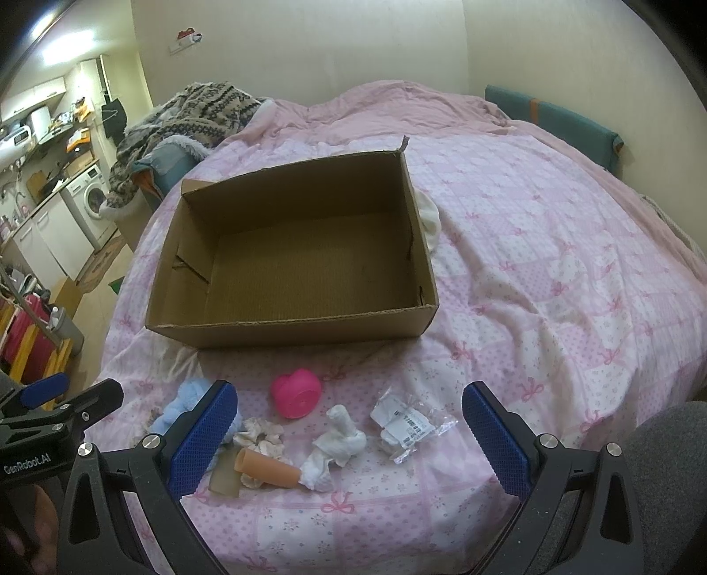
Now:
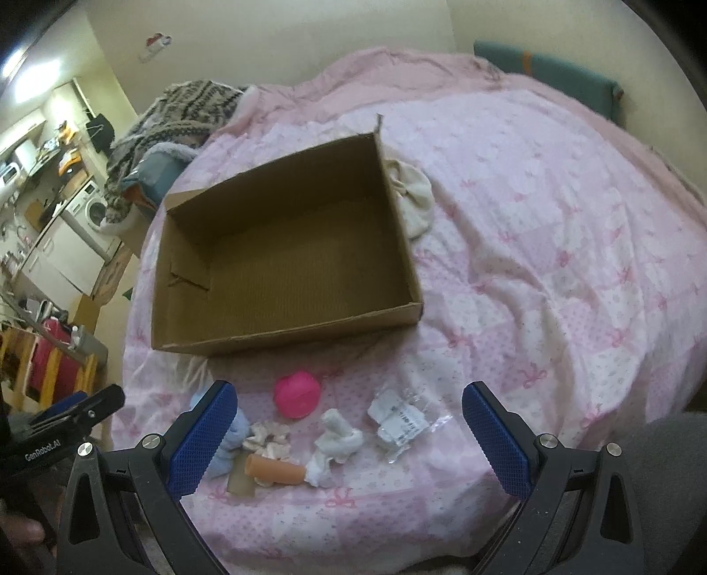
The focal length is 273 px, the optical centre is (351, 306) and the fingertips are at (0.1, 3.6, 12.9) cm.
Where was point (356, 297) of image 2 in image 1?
[362, 305]
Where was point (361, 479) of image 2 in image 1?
[361, 484]
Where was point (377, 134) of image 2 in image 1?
[402, 152]
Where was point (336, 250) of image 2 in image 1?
[345, 257]
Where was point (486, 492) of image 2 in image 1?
[487, 500]
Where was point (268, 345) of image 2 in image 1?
[266, 342]
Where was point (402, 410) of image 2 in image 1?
[407, 414]
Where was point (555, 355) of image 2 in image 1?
[551, 371]
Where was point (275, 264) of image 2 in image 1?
[282, 265]
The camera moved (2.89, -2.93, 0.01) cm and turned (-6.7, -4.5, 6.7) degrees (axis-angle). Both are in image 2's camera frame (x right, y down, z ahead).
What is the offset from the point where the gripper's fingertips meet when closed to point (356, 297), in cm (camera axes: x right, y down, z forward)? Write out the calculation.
Same point in image 1: (362, 305)
Lens distortion: small
Without the rotation = (362, 305) rotated by (6.7, 4.5, -6.7) degrees = (382, 270)
Disparity in y = 270 − 297 = -27 px
Pixels from centre = 270 − 306 = -36 px
Depth = (focal length × move down − pixels from centre × move ahead) / disparity = (273 × (-2.93) − (-36) × 0.01) / (-27) = (-799.89 − (-0.36)) / (-27) = -799.53 / (-27) = 29.6 cm
Right of the camera = (x − centre x) × depth / focal length = (356 − 351) × 29.6 / 273 = 0.5 cm
Down from the camera = (y − centre y) × depth / focal length = (297 − 306) × 29.6 / 273 = -1.0 cm
From the fingertips = (right, down, depth) − fingertips = (0.5, -1.0, 29.6) − (0.1, 3.6, 12.9) = (0.4, -4.6, 16.7) cm
If I closed now, would that point be between the fingertips? no
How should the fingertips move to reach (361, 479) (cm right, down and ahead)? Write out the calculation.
Same point in image 1: (361, 484)
Lens distortion: noticeable, but triangulation still works here
Without the rotation = (361, 484) rotated by (6.7, 4.5, -6.7) degrees = (399, 439)
Disparity in y = 439 − 479 = -40 px
Pixels from centre = 439 − 306 = 133 px
Depth = (focal length × move down − pixels from centre × move ahead) / disparity = (273 × (-2.93) − 133 × 0.01) / (-40) = (-799.89 − 1.33) / (-40) = -801.22 / (-40) = 20.0 cm
Right of the camera ≈ 0.9 cm
Down from the camera ≈ 14.8 cm
From the fingertips = (right, down, depth) − fingertips = (0.9, 14.8, 20.0) − (0.1, 3.6, 12.9) = (0.8, 11.2, 7.1) cm
If I closed now, would that point be between the fingertips? no
